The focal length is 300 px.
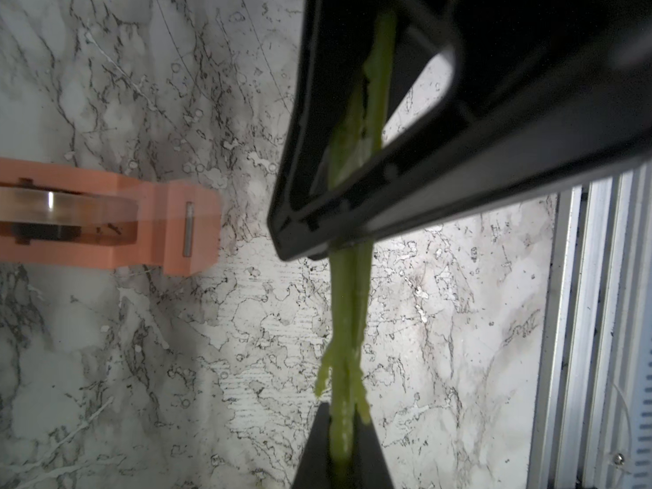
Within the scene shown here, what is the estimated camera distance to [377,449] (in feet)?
0.205

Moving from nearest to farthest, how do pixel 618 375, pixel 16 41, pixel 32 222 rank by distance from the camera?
1. pixel 32 222
2. pixel 16 41
3. pixel 618 375

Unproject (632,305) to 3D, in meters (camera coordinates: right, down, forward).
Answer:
(0.270, 0.050, 0.250)

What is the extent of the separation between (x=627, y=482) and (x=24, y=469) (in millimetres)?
481

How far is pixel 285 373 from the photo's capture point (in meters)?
0.209

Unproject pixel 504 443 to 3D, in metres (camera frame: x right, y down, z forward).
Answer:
(0.149, 0.156, 0.240)

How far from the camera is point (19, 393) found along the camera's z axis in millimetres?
186

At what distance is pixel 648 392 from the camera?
0.851 ft

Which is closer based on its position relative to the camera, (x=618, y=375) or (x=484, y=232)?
(x=484, y=232)

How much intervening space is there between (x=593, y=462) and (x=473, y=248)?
8.71 inches

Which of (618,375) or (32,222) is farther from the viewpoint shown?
(618,375)

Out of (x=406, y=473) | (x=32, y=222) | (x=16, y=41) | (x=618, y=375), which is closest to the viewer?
(x=32, y=222)

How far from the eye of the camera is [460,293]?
22.6 centimetres

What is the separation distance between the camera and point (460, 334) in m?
0.228

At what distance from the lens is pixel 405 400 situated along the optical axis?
0.224 m

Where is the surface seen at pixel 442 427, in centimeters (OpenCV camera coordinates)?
(9.2, 13.6, 23.0)

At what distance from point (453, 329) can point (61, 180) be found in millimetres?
251

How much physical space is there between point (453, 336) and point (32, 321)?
283 millimetres

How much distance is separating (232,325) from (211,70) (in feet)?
0.511

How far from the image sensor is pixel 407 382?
0.223 metres

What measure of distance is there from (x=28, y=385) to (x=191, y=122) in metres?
0.182

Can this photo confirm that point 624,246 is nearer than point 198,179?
No

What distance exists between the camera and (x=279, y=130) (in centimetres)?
20.0
